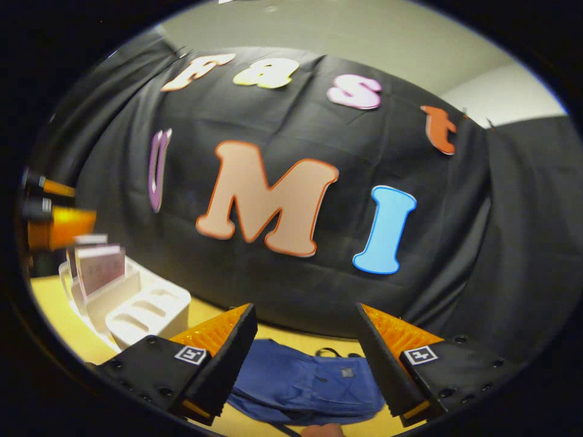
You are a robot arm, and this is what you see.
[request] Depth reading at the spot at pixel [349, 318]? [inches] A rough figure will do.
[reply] 21 in or so.
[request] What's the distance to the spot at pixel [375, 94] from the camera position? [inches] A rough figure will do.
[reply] The camera is 21 in from the spot at pixel [375, 94].
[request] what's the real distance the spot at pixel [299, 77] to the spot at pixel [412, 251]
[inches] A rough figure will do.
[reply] roughly 30 in
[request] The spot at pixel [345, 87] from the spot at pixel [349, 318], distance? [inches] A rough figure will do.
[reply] Around 35 in, point to point.
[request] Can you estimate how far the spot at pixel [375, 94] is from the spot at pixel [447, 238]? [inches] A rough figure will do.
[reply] Straight line: 26 in.
